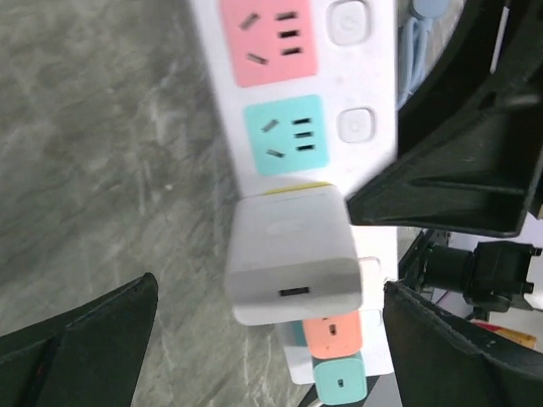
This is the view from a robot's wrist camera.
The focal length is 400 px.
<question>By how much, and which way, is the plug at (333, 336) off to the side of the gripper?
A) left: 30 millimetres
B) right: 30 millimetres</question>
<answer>B</answer>
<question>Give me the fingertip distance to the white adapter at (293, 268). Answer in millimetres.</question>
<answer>12 millimetres</answer>
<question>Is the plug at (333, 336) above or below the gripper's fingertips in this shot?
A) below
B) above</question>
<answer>A</answer>
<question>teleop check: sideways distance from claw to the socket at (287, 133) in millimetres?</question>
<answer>Right: 6 millimetres</answer>
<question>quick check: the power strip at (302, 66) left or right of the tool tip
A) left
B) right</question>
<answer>B</answer>
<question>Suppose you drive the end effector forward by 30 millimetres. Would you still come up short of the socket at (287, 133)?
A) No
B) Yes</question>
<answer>B</answer>
